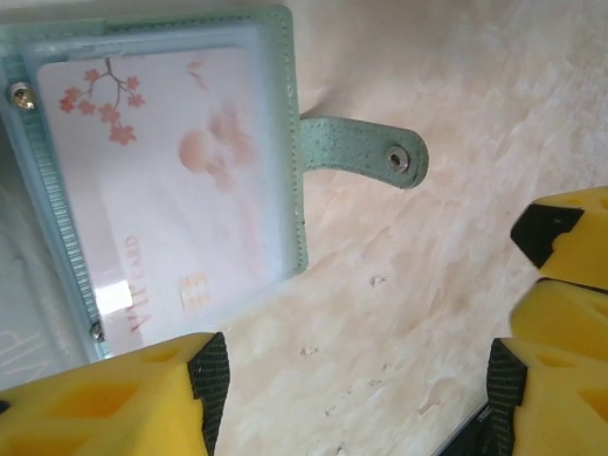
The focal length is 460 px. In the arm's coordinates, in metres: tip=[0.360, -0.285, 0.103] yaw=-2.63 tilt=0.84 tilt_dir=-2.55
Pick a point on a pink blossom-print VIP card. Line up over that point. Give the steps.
Pink blossom-print VIP card: at (165, 187)
Going straight down, the gripper lands at: (170, 234)
Gap right in the image ≈ 0.001 m
Gap up in the image ≈ 0.016 m
Image right, in the arm's axes = (cos(yaw), sin(yaw)) = (cos(-2.63), sin(-2.63)) = (-0.872, -0.490)
Image up, in the arm's axes = (-sin(yaw), cos(yaw)) = (0.490, -0.872)
Move = gap right × image right + gap up × image up = 0.001 × (-0.872, -0.490) + 0.016 × (0.490, -0.872) = (0.007, -0.014) m
Goal = tip + move = (0.360, -0.285) + (0.007, -0.014) = (0.367, -0.299) m
Length of the move = √(0.007² + (-0.014)²) = 0.016 m
Lined up before moving (within 0.02 m)? 0.016 < 0.02, so yes
